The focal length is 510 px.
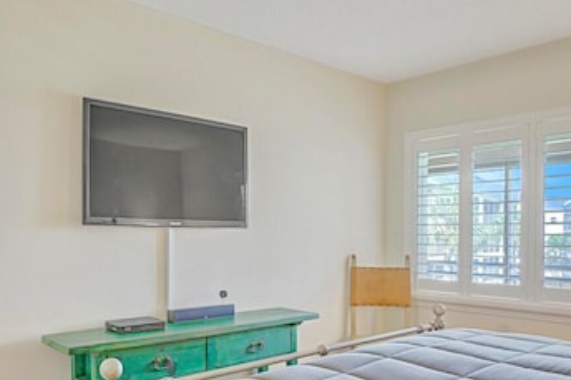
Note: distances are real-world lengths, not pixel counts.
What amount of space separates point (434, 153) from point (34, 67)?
283 centimetres

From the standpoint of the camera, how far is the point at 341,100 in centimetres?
399

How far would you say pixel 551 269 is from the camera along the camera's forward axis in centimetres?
335

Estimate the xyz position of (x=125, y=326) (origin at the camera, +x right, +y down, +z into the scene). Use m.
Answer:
(-0.78, 0.66, 2.39)

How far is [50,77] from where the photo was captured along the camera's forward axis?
2.51 m

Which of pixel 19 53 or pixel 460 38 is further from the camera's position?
pixel 460 38

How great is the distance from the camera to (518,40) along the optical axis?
136 inches

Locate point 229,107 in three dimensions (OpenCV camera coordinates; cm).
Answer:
(-36, -51, 326)

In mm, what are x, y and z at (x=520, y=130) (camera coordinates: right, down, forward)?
(1550, -381, 3589)

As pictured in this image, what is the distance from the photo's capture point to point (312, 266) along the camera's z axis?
12.1 feet

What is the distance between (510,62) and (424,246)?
1.41m

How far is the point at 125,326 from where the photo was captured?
7.83ft

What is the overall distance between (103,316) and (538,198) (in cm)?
280

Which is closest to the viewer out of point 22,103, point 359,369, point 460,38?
point 359,369

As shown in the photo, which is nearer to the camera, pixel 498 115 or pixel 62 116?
pixel 62 116

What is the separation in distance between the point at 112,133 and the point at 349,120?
1999 millimetres

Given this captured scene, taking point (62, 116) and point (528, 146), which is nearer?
point (62, 116)

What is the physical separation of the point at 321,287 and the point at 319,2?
1.93 m

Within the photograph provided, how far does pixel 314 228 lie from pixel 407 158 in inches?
40.0

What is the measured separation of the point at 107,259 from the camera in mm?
2639

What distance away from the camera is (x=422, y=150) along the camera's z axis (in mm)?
4098

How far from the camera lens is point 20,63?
2.42 meters

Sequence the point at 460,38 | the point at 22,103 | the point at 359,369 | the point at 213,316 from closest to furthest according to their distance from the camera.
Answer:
the point at 359,369, the point at 22,103, the point at 213,316, the point at 460,38
